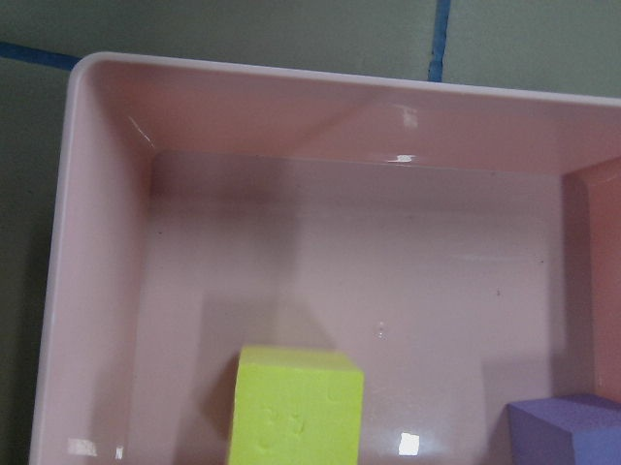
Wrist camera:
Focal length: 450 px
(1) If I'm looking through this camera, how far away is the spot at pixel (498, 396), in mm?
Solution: Around 298 millimetres.
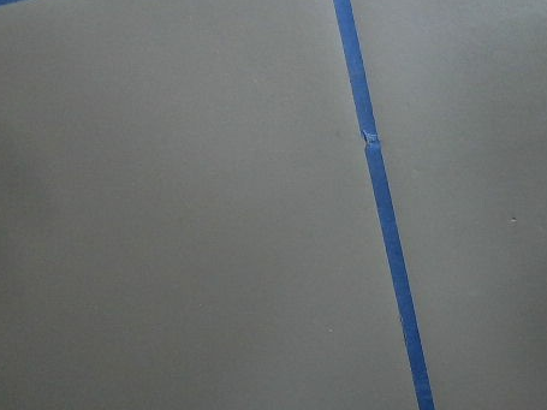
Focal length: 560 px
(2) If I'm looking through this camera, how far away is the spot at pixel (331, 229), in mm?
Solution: Around 354 millimetres.
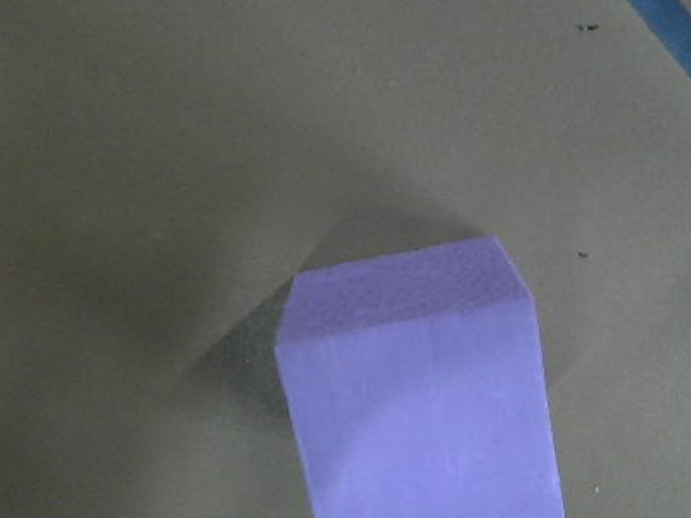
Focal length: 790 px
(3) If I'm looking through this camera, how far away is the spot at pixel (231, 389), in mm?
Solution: Around 246 millimetres.
